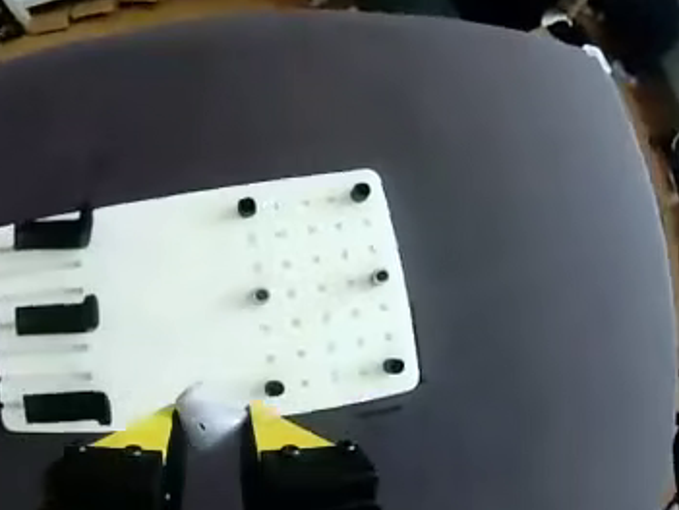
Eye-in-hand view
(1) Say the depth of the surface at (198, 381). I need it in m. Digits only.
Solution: 0.241
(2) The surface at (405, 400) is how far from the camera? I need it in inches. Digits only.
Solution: 10.7
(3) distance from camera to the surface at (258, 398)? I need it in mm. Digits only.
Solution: 247
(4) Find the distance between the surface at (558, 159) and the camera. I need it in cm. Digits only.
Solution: 35.7
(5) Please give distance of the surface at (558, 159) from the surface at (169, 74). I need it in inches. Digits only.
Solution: 14.4
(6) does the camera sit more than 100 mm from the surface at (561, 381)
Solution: yep
